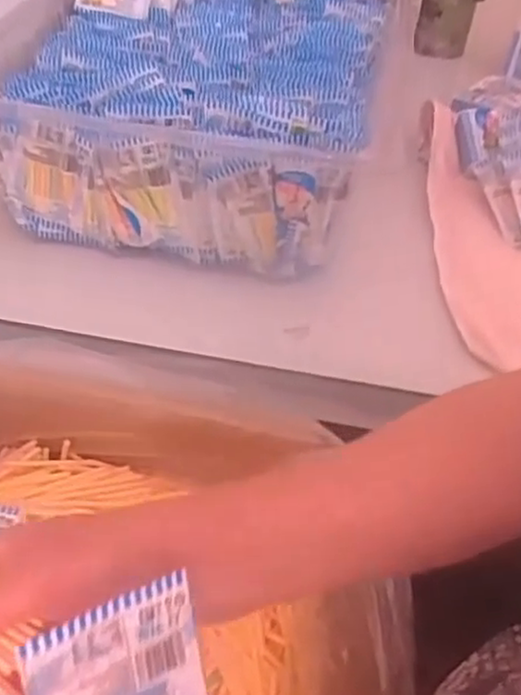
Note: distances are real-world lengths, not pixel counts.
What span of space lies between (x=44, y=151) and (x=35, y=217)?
6.7cm

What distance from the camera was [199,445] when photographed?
447mm

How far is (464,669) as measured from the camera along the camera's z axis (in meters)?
0.405

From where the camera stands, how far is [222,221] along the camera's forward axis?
54.2 cm

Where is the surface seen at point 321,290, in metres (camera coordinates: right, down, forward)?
(0.047, -0.044, 0.558)

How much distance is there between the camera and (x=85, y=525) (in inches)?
11.94

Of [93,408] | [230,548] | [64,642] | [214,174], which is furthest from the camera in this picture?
[214,174]

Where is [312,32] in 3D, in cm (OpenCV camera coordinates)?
(4.6, -28.2, 65.1)

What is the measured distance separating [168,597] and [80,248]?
1.299 ft

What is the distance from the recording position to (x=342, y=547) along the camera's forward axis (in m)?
0.328

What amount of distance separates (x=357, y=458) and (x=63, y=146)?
0.336 meters

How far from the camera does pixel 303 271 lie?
1.857 feet

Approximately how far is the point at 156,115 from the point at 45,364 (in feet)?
0.684

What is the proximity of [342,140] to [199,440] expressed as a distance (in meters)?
0.232

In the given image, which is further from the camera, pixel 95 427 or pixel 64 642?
pixel 95 427

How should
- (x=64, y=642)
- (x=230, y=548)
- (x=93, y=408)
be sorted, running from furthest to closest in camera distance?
1. (x=93, y=408)
2. (x=230, y=548)
3. (x=64, y=642)

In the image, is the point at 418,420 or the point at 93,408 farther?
the point at 93,408

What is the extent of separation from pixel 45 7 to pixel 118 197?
0.884 feet

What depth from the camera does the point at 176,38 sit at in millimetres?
671

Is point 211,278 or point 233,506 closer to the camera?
point 233,506

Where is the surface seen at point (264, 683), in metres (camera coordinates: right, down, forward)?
(0.002, 0.188, 0.391)

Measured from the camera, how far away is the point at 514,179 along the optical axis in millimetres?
646

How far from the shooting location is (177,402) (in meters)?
0.459
